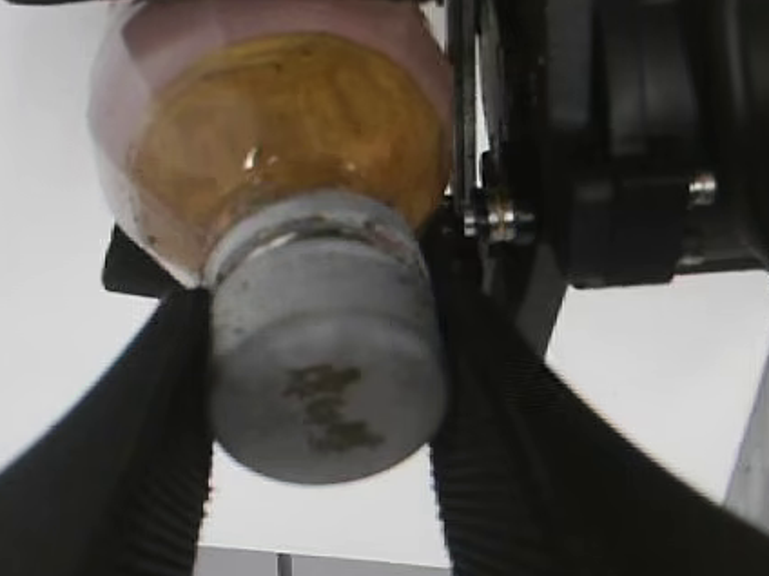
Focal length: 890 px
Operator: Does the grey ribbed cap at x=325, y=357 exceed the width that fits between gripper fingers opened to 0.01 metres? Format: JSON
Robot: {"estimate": true}
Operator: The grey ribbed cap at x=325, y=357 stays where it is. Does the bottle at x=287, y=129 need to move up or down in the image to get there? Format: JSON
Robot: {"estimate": "down"}
